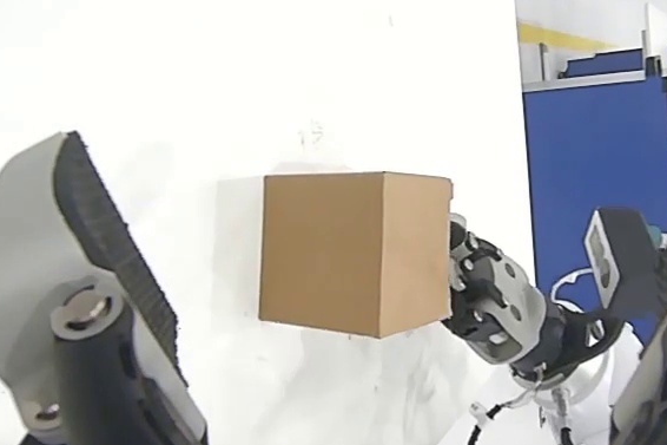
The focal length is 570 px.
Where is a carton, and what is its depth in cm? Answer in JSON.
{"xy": [355, 252], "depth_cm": 28.4}
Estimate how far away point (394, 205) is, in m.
0.285
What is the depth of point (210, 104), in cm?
28.8
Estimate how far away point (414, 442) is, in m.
0.447
